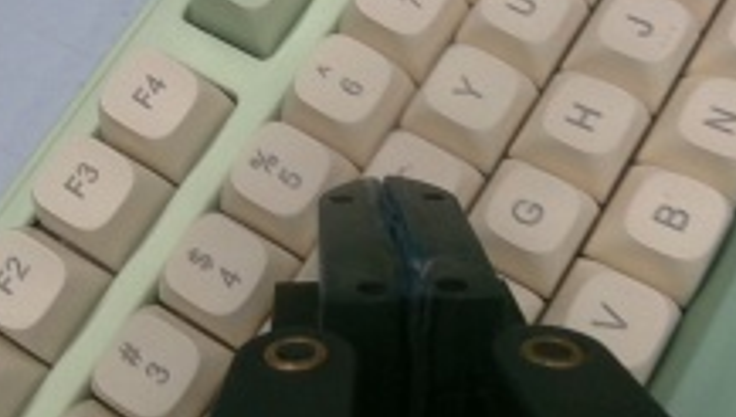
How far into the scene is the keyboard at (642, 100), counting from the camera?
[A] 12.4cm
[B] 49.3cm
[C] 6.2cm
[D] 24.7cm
A
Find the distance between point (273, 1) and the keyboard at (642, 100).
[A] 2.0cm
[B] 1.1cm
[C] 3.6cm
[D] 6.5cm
D
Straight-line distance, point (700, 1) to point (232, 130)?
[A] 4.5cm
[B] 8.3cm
B
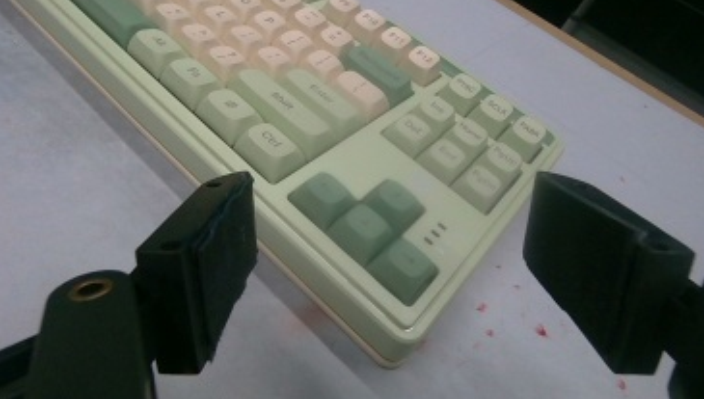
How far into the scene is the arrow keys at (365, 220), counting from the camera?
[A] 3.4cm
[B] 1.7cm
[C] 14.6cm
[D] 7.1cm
C
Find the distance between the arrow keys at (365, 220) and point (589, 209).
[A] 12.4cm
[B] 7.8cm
B
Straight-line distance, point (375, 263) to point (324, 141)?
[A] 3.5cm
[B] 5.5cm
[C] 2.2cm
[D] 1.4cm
B
